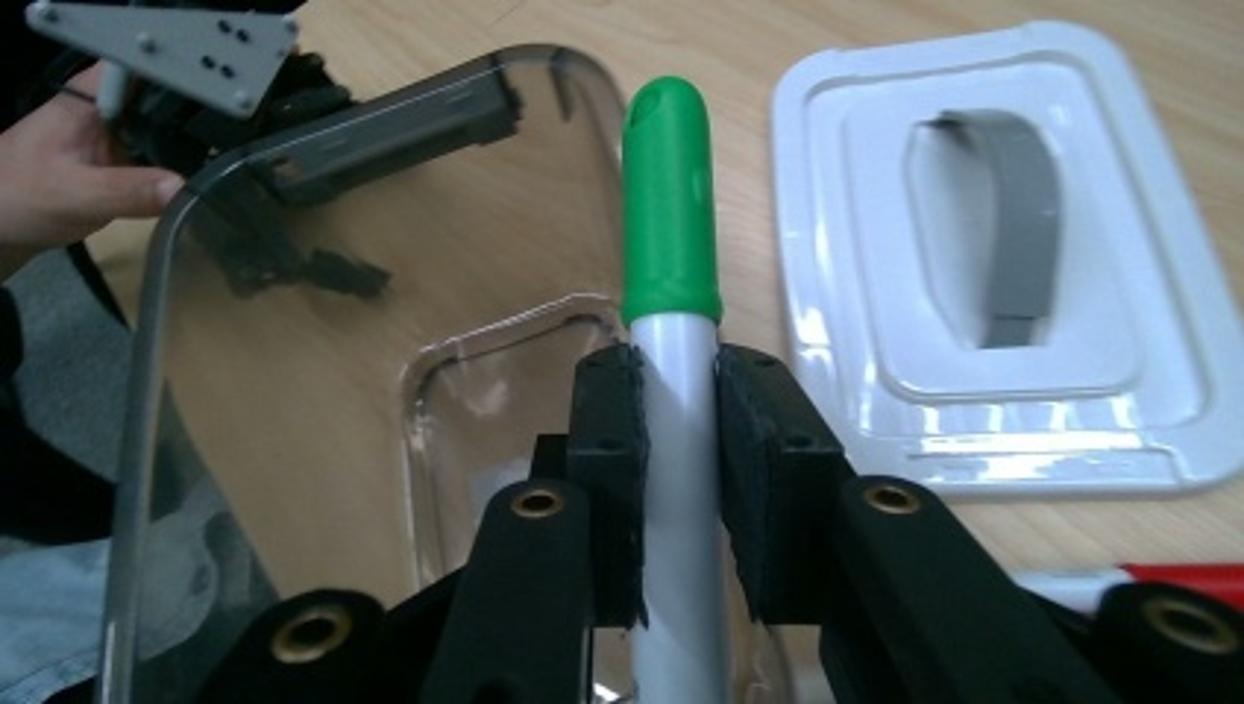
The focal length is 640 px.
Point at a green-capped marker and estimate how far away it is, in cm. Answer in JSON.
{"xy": [670, 221], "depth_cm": 11.4}
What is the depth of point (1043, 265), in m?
0.246
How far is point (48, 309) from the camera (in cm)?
127.5
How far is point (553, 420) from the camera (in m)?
0.296
